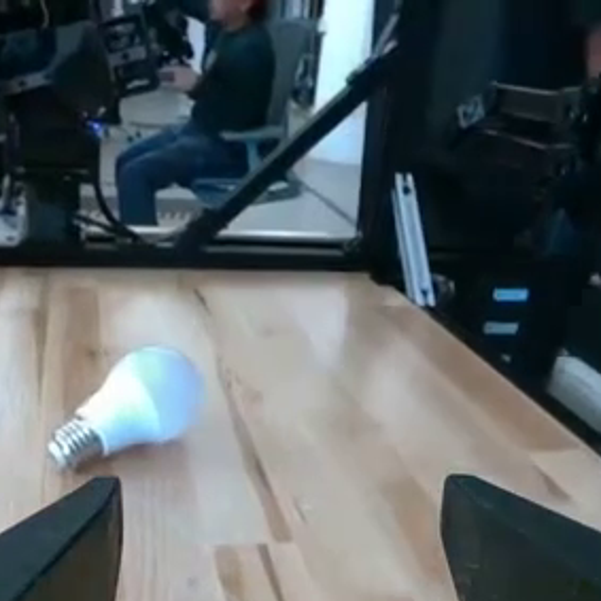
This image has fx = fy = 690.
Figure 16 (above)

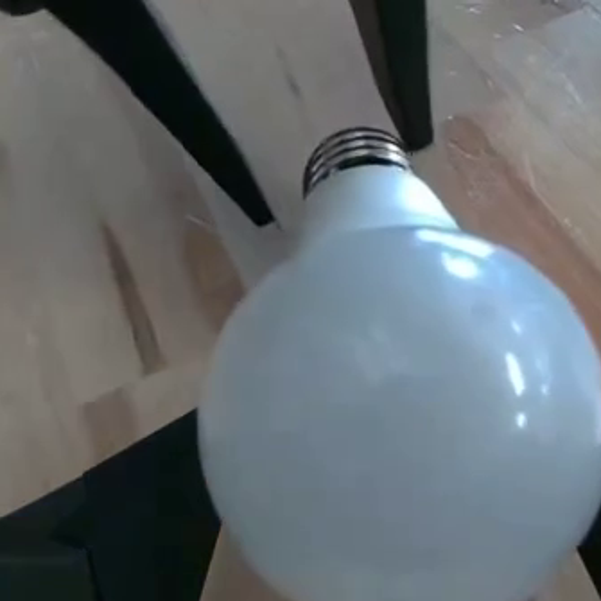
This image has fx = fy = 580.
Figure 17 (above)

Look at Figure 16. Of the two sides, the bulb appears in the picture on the left.
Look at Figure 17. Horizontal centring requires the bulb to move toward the left.
